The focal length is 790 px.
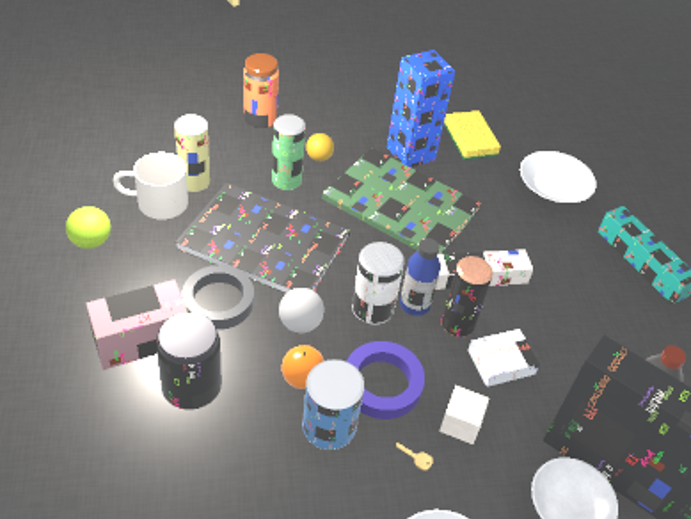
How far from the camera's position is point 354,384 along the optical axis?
1011 millimetres

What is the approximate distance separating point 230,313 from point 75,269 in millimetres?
262

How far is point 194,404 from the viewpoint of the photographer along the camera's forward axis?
3.535ft

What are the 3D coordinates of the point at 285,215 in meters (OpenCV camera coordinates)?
(-0.101, -0.074, 1.332)

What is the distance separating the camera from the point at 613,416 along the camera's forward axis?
0.985 m

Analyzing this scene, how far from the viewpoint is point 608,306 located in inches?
50.50

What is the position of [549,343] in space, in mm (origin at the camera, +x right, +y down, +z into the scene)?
(317, 131, 1221)

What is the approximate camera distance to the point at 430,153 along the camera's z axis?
1.465 meters

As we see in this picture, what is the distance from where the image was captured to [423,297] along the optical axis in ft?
3.943

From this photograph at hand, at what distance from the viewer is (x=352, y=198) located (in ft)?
4.523

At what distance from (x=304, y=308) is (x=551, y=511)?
43.1 centimetres

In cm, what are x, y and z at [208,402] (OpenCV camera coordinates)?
(-18.6, 19.4, 109.2)

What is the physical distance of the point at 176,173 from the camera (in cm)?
134.4

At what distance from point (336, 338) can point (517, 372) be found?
27.2 cm

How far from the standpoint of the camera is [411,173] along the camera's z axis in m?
1.437
